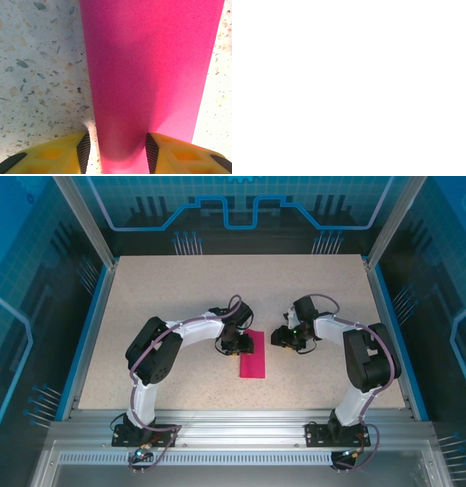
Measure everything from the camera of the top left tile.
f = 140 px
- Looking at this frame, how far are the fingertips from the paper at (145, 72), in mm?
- About 46 millimetres.
